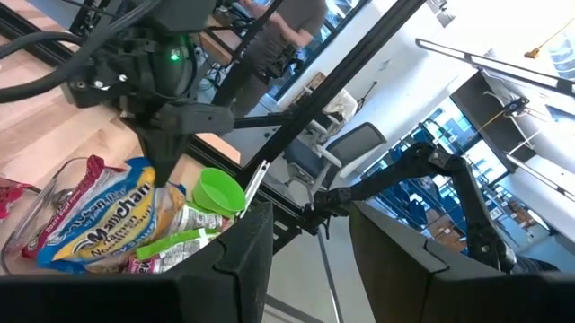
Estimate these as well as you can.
Could you tell me how far apart pixel (332, 175) and pixel (427, 100) really are? Use m. ~3.110 metres
From this vantage point, how far off is pixel (96, 174)? Use m. ~0.324 metres
Of the two, pixel (427, 100) and pixel (332, 175), which is closest to the camera? pixel (332, 175)
